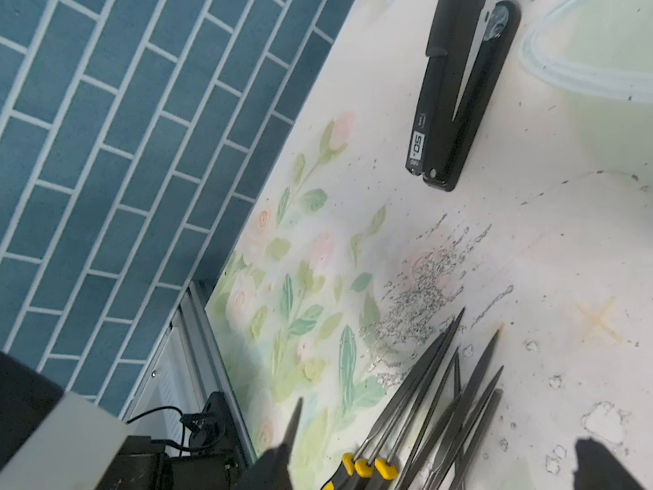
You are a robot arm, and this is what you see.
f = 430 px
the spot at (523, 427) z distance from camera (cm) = 24.2
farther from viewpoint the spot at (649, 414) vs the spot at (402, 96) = spot at (402, 96)
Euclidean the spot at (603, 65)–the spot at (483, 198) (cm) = 11.4
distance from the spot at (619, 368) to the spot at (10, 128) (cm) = 59.9
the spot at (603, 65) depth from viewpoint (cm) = 24.4
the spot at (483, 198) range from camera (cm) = 30.0
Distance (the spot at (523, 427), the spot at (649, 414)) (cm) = 7.0
